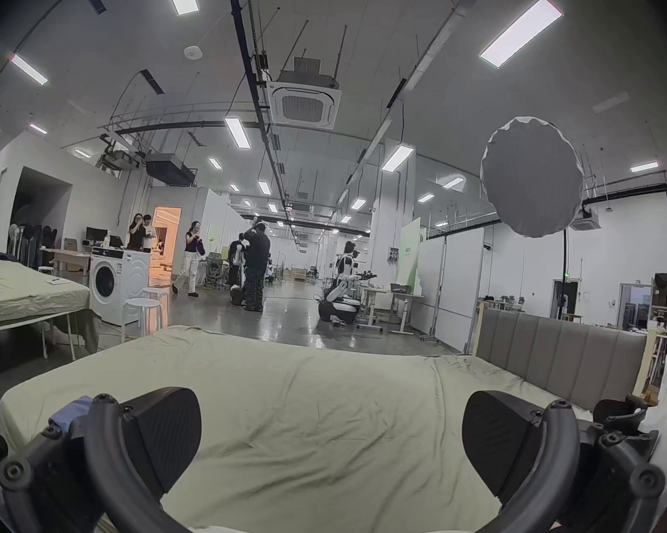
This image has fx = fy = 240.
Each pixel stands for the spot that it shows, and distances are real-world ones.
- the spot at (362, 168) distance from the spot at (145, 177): 24.2 feet
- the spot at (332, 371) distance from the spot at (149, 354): 2.6 feet
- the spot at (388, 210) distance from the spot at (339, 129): 9.8 feet
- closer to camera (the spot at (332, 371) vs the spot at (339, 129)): The spot at (332, 371)
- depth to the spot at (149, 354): 2.4 feet
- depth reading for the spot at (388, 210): 22.4 feet
